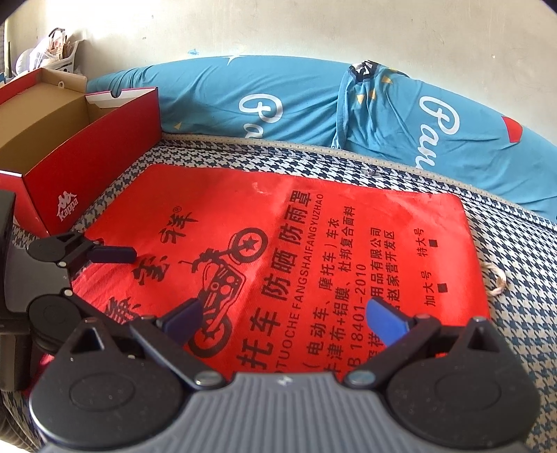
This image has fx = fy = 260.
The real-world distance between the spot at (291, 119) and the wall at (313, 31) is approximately 20.5 centimeters.
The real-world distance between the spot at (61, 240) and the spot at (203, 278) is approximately 15.8 centimeters.
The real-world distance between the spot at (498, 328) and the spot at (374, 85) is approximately 39.7 centimeters.
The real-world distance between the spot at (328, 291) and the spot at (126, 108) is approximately 42.1 centimeters.
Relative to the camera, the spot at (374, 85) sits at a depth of 35.9 centimeters.
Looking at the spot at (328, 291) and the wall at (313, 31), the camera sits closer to the spot at (328, 291).
